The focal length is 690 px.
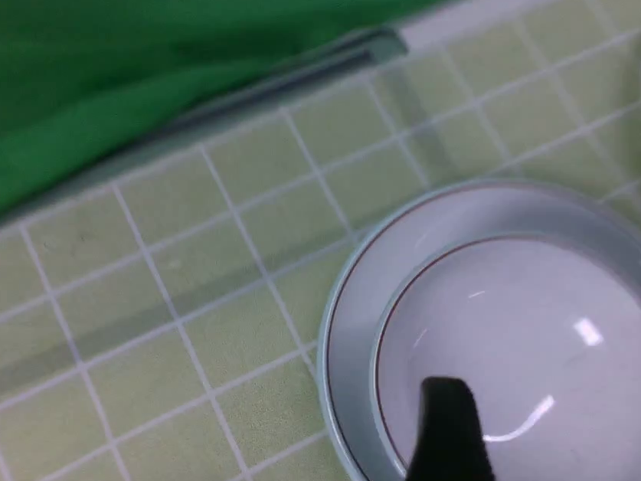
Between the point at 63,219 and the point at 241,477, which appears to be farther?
the point at 63,219

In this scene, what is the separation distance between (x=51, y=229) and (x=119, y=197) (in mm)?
35

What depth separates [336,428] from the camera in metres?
0.295

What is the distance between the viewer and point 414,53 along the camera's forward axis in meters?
0.377

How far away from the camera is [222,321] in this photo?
0.326 meters

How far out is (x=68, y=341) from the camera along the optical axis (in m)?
0.321

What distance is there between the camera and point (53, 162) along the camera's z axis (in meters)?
0.336

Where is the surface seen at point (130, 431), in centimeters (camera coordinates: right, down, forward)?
(-8.4, 8.5, 30.9)

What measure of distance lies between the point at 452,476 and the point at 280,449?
0.233 meters

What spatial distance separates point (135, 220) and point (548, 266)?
0.201m

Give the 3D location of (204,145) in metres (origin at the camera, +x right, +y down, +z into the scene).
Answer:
(-0.059, -0.049, 0.356)

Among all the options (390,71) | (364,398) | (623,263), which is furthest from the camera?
(390,71)

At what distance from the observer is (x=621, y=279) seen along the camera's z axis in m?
0.324

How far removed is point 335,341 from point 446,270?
0.060 metres

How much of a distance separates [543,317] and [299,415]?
4.85 inches

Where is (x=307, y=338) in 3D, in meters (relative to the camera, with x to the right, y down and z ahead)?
(-0.006, 0.046, 0.325)

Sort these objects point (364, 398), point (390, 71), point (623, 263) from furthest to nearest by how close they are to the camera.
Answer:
point (390, 71) > point (623, 263) > point (364, 398)

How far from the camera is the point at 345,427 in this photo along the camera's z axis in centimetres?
29.6

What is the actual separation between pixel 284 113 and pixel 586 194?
0.161 meters

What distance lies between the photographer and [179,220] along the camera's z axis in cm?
34.2

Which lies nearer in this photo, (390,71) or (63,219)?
(63,219)

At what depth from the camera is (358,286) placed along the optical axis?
0.317 meters

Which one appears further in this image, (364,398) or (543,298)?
(543,298)
